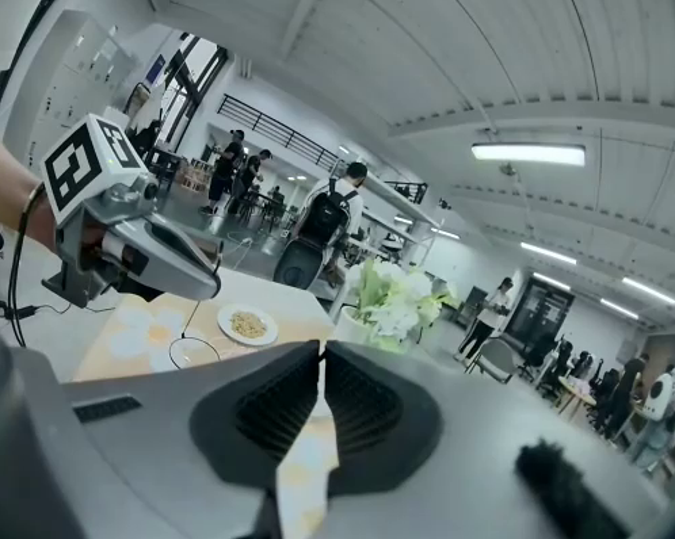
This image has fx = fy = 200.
From the camera, how far is the spot at [247, 94] (m)?
Roughly 3.80 m.
What distance separates the spot at [415, 339] from the camera (m)?
3.35 m or so.
Could you check if the spot at [494, 149] is closer to the camera than 3.8 m?
Yep.
which one closer to camera, the spot at [235, 264] or the spot at [374, 56]?
Going with the spot at [374, 56].
